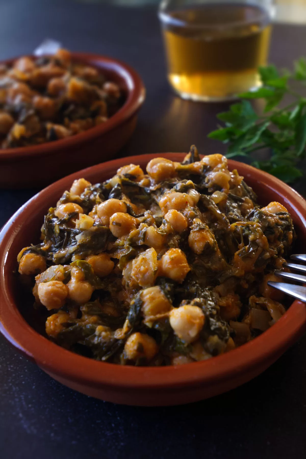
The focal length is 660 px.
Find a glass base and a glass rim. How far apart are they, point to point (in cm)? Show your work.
Glass base: at (213, 85), depth ~ 47.6 cm
Glass rim: at (183, 23), depth ~ 45.4 cm
Difference across the image ~ 4.4 cm
Depth difference = 47.6 - 45.4 = 2.2 cm
Straight-line distance = sqrt(difference across the image**2 + depth difference**2) = sqrt(4.4**2 + 2.2**2) = 4.9 cm
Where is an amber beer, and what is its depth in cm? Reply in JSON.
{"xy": [216, 49], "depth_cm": 45.2}
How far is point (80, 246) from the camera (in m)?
0.316
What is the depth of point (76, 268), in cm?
31.1
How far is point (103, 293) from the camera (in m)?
0.312
